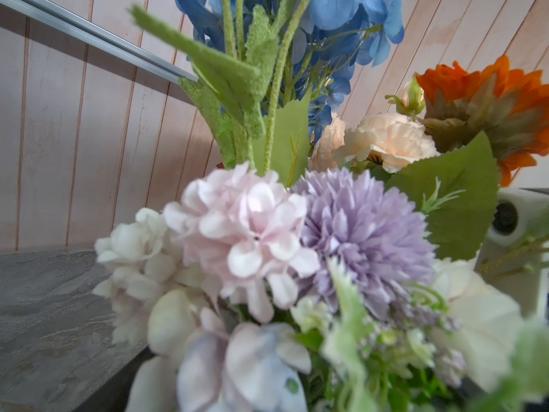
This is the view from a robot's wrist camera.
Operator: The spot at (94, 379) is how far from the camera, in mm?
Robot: Approximately 307 millimeters.
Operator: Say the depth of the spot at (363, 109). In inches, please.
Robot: It's roughly 27.4 inches from the lens.
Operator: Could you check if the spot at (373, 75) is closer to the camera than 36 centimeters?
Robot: No.
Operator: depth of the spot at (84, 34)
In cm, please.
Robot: 37.9 centimeters, roughly.
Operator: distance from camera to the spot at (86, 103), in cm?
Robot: Somewhere near 44.6 centimeters.
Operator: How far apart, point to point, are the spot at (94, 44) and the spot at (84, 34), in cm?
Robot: They're about 1.5 centimeters apart.
